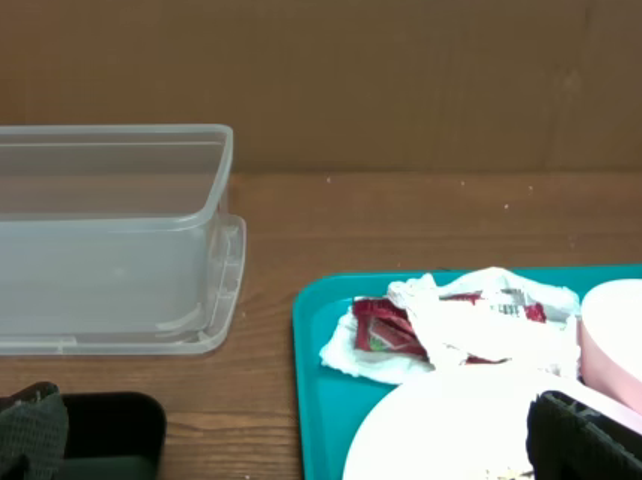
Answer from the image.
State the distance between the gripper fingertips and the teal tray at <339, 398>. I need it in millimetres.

217

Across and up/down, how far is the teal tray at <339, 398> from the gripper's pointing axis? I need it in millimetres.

25 right, 149 down

